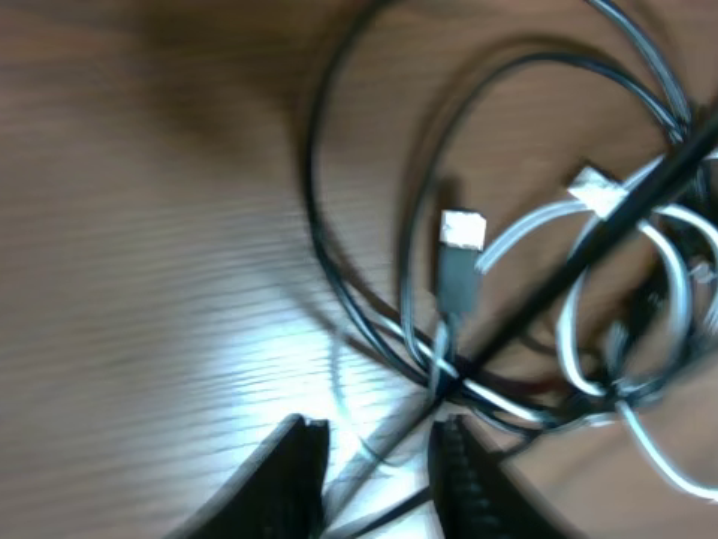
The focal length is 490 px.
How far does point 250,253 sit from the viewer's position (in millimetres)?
169

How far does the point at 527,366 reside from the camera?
20.4cm

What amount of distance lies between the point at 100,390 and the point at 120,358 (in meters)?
0.013

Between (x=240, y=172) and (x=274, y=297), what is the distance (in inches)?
1.75

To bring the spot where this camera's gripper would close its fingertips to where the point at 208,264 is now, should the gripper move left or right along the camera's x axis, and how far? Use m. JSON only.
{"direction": "left", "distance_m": 0.054}

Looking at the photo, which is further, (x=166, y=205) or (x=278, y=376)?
(x=278, y=376)

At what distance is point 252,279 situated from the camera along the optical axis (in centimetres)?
17.1

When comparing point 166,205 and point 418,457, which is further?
point 418,457

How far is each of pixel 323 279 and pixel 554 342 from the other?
0.339 ft

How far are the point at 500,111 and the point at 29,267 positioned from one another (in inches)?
6.53

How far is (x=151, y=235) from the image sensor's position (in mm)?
161

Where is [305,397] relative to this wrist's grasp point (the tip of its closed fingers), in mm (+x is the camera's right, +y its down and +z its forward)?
(-23, 15, 92)

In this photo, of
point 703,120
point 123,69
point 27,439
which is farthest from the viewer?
point 703,120

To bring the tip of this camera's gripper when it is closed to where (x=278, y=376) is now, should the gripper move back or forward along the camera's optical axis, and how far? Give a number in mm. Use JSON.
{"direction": "forward", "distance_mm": 88}

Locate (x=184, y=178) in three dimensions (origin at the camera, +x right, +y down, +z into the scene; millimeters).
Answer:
(-56, -29, 159)

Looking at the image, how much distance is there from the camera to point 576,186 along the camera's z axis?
187 mm

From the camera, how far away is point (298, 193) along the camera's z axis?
16.7 centimetres

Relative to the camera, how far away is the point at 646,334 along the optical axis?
213 mm

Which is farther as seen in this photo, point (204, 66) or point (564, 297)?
point (564, 297)

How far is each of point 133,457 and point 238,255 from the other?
85mm

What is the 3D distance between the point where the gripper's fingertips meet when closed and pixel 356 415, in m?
0.102

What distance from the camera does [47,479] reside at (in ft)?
0.576

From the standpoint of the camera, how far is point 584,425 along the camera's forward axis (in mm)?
219

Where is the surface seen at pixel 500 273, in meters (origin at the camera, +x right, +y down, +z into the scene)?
(0.056, 0.001, 0.190)

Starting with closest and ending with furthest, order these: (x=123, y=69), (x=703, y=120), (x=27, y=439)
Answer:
(x=123, y=69) < (x=27, y=439) < (x=703, y=120)

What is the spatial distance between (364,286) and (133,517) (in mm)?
124

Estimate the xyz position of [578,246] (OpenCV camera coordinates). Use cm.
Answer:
(8.9, -0.9, 19.4)
